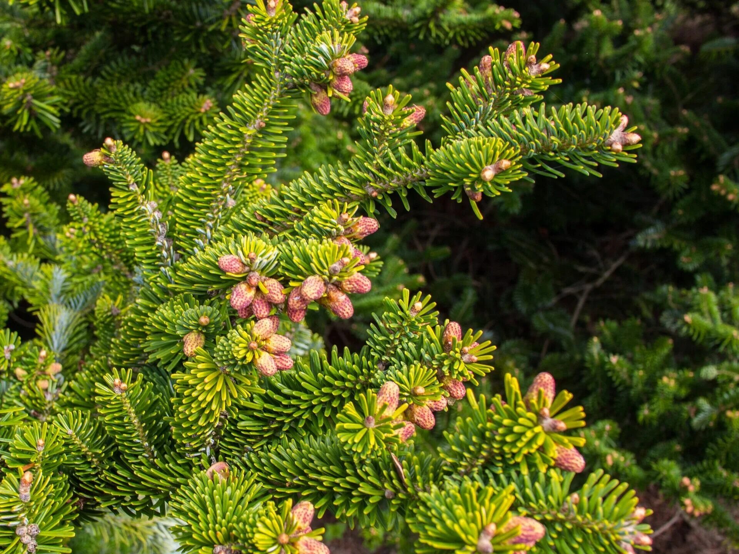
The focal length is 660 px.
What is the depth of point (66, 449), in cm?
33.9
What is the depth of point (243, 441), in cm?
34.2
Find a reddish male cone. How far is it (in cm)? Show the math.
Position in the image: (525, 530)
Edges: (503, 526), (545, 534)
Size in the image = √((545 − 503)² + (534 − 526)²) = 43 px
Real size ≈ 1.6 cm
Distance from the camera = focal length × real size / size in the image = 660 × 1.6 / 43 = 24.6 cm
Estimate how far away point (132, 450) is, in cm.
33.7
